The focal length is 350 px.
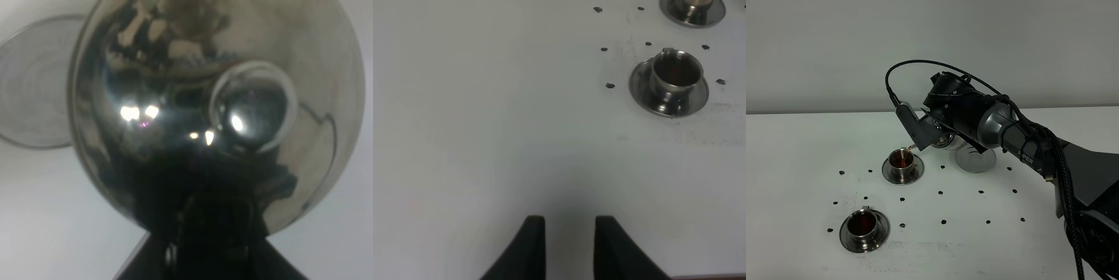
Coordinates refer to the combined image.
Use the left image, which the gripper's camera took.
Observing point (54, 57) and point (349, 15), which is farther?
point (349, 15)

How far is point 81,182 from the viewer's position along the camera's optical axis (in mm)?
278

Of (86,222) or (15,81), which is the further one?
(86,222)

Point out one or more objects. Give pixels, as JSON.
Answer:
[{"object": "tilted stainless steel teapot", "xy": [175, 70]}]

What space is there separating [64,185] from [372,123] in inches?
10.28

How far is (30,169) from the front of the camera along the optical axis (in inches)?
9.40

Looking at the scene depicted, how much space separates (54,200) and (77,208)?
2.9 cm

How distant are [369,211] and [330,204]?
33 mm

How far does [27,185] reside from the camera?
0.814ft

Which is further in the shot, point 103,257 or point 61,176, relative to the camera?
point 103,257

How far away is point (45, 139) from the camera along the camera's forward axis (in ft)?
0.744

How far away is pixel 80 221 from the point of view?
0.318 meters

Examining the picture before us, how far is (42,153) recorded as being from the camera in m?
0.234

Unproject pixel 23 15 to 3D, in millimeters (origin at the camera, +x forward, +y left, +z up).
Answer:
(167, 76, 60)

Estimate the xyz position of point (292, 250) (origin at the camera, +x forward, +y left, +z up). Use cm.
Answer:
(34.6, -10.4, -10.6)

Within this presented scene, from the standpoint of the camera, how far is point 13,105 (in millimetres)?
198

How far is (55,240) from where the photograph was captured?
1.037 feet

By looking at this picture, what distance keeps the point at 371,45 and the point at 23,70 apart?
0.908 feet
